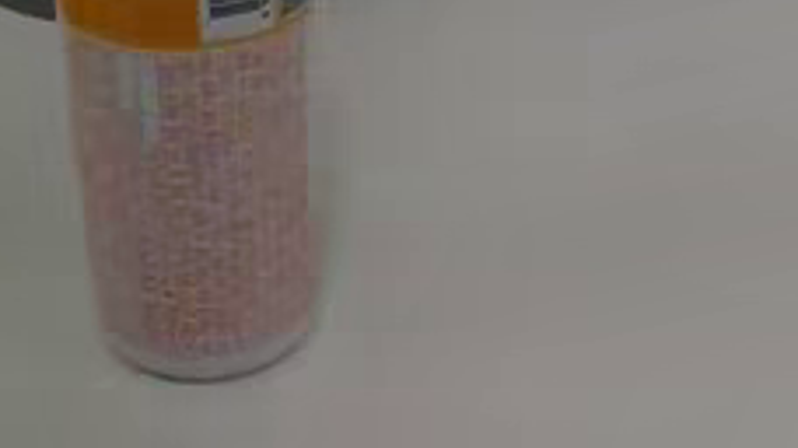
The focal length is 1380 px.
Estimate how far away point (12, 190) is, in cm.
36.7
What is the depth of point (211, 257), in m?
0.290
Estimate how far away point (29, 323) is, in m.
0.324
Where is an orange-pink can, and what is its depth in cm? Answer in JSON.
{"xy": [183, 54], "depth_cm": 26.2}
